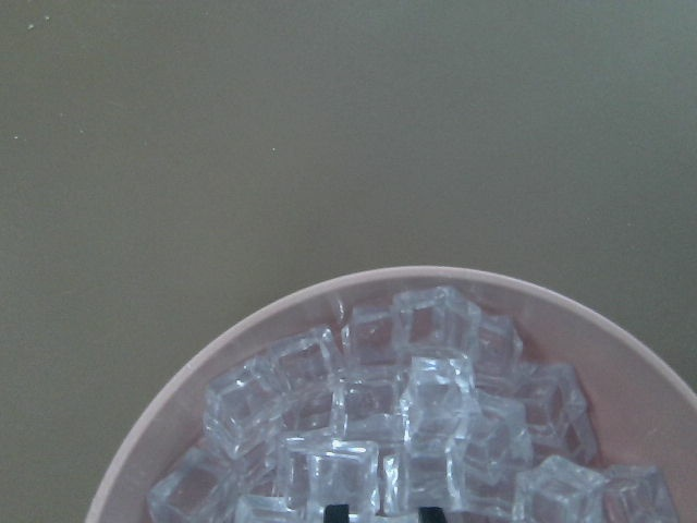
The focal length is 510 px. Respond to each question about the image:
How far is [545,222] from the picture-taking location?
0.255 metres

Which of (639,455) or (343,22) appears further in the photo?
(343,22)

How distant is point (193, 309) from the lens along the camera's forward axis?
0.797ft

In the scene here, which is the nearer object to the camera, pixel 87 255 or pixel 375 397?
pixel 375 397

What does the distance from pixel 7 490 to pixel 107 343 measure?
0.251 feet

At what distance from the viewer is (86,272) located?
246 mm

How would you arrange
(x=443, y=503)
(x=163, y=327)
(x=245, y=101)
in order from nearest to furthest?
(x=443, y=503)
(x=163, y=327)
(x=245, y=101)

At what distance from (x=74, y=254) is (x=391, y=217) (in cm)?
15.7

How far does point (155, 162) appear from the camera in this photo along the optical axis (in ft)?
0.843

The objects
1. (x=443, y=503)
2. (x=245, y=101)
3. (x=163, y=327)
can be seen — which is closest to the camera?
(x=443, y=503)

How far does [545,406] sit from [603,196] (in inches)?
5.31

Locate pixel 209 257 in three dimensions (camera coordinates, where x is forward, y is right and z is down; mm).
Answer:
(248, -68, -3)

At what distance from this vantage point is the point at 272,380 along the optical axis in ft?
0.550

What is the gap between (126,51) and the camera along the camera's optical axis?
26.8cm

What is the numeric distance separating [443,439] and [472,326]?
0.123ft

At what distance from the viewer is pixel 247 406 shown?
165 millimetres

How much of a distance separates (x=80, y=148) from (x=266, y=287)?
0.120 m

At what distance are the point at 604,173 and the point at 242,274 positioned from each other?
19.1 centimetres

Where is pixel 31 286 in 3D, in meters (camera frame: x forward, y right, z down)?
(0.244, -0.153, 0.010)

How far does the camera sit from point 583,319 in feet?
0.537

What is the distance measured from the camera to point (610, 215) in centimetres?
25.6

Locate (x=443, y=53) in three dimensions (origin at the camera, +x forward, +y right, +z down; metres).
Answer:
(0.271, 0.051, -0.113)

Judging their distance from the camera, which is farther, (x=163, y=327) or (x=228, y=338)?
(x=163, y=327)
